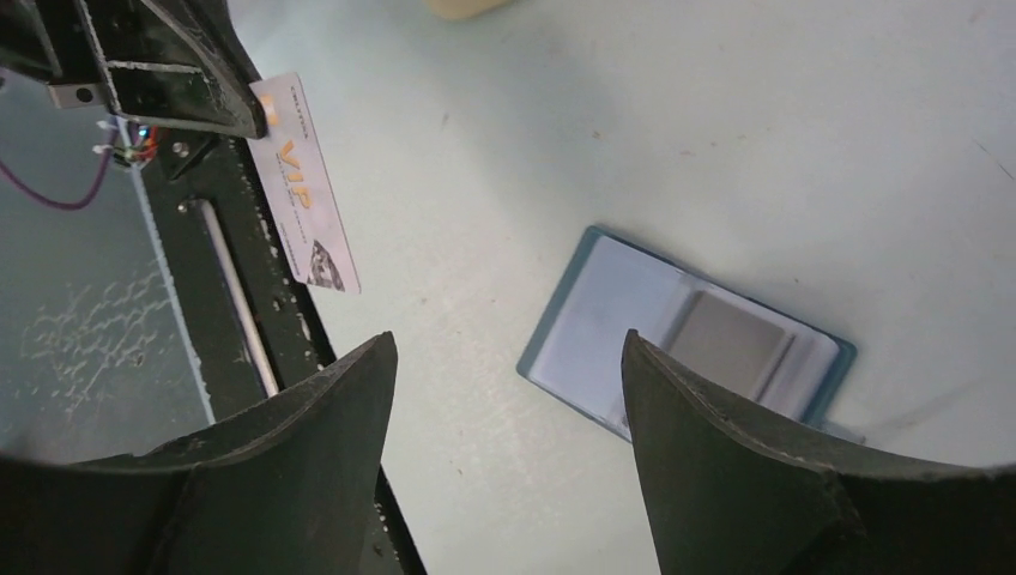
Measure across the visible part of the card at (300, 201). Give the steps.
Actual size ≈ 8.3 cm
Endpoints: (265, 79), (325, 286)
Size in pixels = √((325 - 265)² + (286 - 79)²) = 216 px
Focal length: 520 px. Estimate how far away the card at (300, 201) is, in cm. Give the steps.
Distance = focal length · actual size / size in pixels = 520 · 8.3 / 216 = 20.0 cm
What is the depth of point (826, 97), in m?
0.278
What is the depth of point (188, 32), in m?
0.198
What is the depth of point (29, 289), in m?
0.578
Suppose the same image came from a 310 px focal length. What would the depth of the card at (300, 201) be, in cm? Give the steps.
Distance = focal length · actual size / size in pixels = 310 · 8.3 / 216 = 11.9 cm
